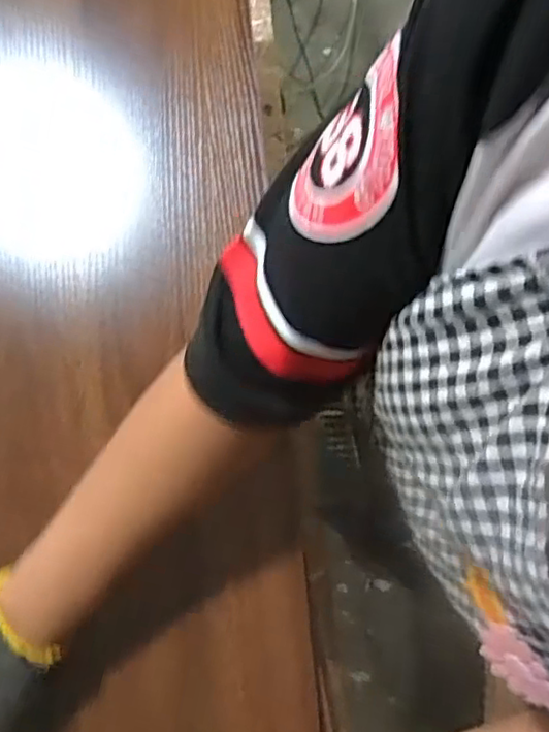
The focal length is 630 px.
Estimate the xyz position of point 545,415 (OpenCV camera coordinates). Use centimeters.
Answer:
(8.5, 1.5, 21.9)

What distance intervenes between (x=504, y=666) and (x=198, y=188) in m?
0.36

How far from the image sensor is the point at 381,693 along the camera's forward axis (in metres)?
1.36

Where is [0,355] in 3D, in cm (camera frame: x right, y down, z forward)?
(-21.7, -0.9, 47.5)

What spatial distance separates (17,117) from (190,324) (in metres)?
0.22

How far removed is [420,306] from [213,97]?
1.050 ft

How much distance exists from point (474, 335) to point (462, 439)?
4.5 cm

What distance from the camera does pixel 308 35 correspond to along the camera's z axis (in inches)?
60.68

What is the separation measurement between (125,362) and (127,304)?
46 mm

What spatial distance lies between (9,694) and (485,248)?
0.39m

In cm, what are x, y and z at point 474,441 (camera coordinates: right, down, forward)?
(7.5, 2.8, 26.0)

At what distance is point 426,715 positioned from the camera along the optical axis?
1367mm

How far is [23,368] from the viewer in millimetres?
475

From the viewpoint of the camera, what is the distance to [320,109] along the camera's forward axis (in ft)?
4.91

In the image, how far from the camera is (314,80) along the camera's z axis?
1539mm

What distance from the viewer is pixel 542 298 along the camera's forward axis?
0.719 ft

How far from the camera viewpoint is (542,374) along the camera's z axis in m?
0.22

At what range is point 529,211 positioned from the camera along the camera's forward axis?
8.23 inches
